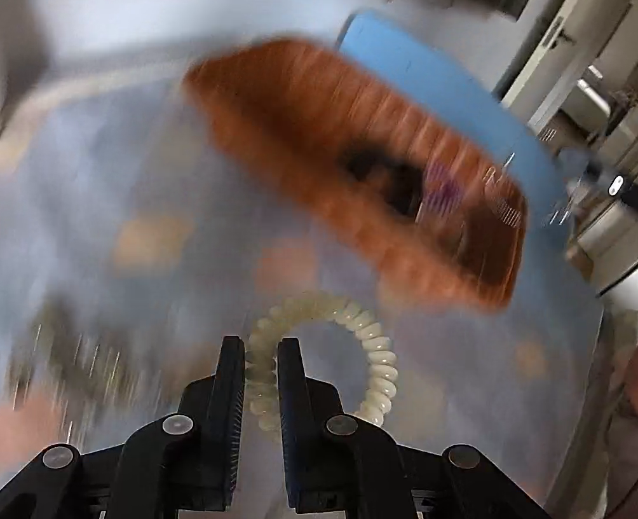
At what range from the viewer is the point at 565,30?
1.235 metres

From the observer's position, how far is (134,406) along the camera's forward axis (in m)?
0.185

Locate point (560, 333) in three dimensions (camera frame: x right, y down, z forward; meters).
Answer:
(0.267, 0.081, 0.367)

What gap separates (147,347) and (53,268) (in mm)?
81

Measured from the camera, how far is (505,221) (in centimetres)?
33.4

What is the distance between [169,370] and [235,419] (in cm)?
13.6

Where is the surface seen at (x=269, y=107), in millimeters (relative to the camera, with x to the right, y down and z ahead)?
(-45, -146, 356)

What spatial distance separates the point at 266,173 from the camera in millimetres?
297

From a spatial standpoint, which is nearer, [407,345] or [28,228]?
[28,228]

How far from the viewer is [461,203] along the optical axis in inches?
14.65

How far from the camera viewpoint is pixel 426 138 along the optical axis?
0.374m

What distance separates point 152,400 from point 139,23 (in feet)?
1.225

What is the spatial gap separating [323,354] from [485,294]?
0.113 m

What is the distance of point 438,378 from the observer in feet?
0.893

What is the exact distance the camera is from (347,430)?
80 millimetres

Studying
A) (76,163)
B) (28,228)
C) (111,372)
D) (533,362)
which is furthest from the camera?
(533,362)

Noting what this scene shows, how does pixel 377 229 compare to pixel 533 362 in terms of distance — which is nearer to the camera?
pixel 377 229

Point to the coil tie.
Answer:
(323,358)
